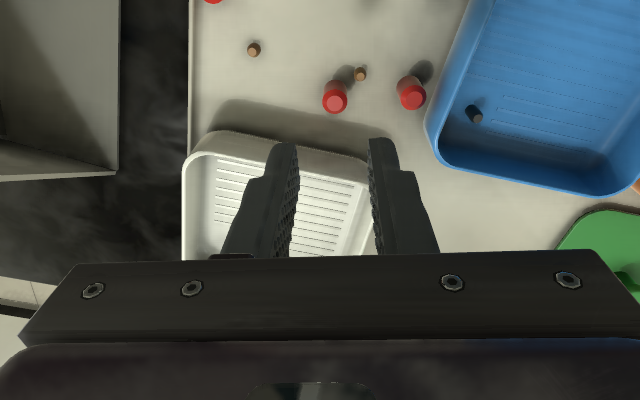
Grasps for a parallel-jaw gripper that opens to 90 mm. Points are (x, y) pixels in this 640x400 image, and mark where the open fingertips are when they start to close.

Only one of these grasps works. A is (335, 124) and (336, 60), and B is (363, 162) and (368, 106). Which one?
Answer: A

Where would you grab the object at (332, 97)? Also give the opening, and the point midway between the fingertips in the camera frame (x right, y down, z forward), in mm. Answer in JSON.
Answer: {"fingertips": [[307, 92], [363, 95]], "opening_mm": 37, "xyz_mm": [10, -71, 248]}

